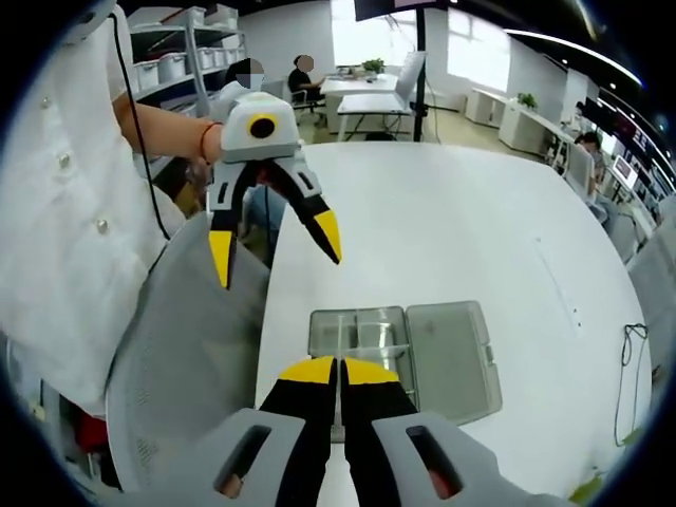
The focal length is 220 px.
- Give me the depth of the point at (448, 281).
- The camera is 33.1cm from the point at (448, 281).
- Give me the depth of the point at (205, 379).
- The camera is 21.8cm from the point at (205, 379).
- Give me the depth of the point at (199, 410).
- The camera is 18.5cm from the point at (199, 410).
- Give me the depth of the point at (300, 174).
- The camera is 21.7cm from the point at (300, 174).
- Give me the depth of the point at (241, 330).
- The camera is 30.2cm from the point at (241, 330).
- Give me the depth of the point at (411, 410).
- The camera is 6.0cm from the point at (411, 410).
